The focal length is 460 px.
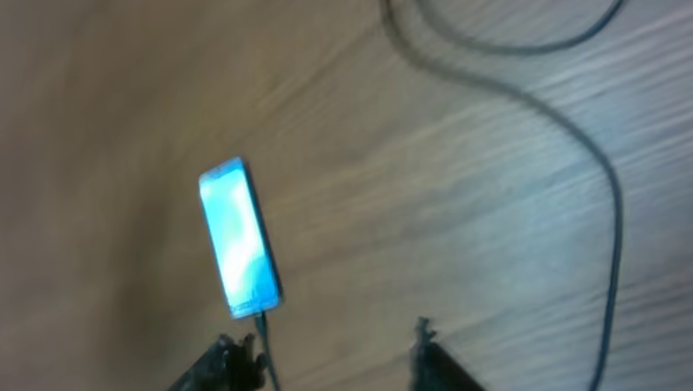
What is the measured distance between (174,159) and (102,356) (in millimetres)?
314

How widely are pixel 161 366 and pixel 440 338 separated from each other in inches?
14.79

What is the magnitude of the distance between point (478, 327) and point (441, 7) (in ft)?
0.892

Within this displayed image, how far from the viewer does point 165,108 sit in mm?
568

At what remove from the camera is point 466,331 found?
1.246 feet

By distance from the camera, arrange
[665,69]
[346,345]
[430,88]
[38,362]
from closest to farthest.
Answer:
[665,69]
[430,88]
[346,345]
[38,362]

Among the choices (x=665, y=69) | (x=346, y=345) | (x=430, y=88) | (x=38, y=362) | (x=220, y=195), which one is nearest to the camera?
(x=665, y=69)

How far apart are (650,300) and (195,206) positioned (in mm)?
456

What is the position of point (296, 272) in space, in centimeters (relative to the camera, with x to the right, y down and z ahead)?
(-5.2, 7.9, 46.7)

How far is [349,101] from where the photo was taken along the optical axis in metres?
0.437

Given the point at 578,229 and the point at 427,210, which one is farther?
the point at 427,210

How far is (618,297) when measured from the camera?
0.326m

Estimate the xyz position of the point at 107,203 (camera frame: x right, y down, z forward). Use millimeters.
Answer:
(-337, 12, 630)

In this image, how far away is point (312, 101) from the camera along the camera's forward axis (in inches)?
18.03

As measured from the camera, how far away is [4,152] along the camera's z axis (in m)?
0.783

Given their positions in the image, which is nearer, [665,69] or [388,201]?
[665,69]

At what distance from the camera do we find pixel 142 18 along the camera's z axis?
1.953 feet

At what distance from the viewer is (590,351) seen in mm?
335

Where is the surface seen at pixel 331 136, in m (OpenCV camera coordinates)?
(-0.015, -0.058, 0.447)

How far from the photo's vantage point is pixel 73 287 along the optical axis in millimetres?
672

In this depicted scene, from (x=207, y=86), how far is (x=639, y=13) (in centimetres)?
42.5

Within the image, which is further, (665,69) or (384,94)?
(384,94)

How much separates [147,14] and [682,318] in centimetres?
64.8
